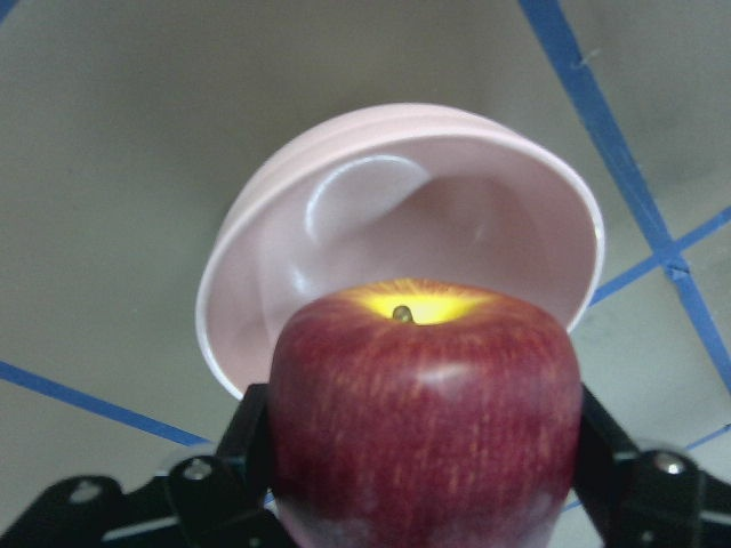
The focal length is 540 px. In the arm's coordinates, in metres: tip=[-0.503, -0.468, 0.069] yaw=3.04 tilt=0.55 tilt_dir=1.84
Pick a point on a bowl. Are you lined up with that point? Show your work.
Bowl: at (377, 204)
Spot straight below the gripper: (365, 252)
Offset right in the image ≈ 0.005 m
Offset up in the image ≈ 0.023 m
Image right, in the arm's axes = (cos(yaw), sin(yaw)) = (cos(3.04), sin(3.04)) = (-0.995, 0.101)
Image up, in the arm's axes = (-sin(yaw), cos(yaw)) = (-0.101, -0.995)
Move = offset right * image right + offset up * image up = 0.005 * (-0.995, 0.101) + 0.023 * (-0.101, -0.995) = (-0.007, -0.022) m
New position = tip + move = (-0.503, -0.468) + (-0.007, -0.022) = (-0.510, -0.490) m
Length of the move = sqrt((-0.007)^2 + (-0.022)^2) = 0.023 m
Lined up (within 0.02 m)? 0.023 >= 0.02, so no
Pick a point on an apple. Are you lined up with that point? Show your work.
Apple: at (424, 411)
Spot straight below the gripper: (365, 252)
Offset right in the image ≈ -0.007 m, ignoring height (the point only appears right of the landing spot because of the viewpoint)
Offset up in the image ≈ 0.042 m, ignoring height (the point only appears below the landing spot because of the viewpoint)
Image right, in the arm's axes = (cos(yaw), sin(yaw)) = (cos(3.04), sin(3.04)) = (-0.995, 0.101)
Image up, in the arm's axes = (-sin(yaw), cos(yaw)) = (-0.101, -0.995)
Move = offset right * image right + offset up * image up = -0.007 * (-0.995, 0.101) + 0.042 * (-0.101, -0.995) = (0.003, -0.042) m
New position = tip + move = (-0.503, -0.468) + (0.003, -0.042) = (-0.500, -0.510) m
Length of the move = sqrt(0.003^2 + (-0.042)^2) = 0.042 m
Lined up (within 0.02 m)? 0.042 >= 0.02, so no
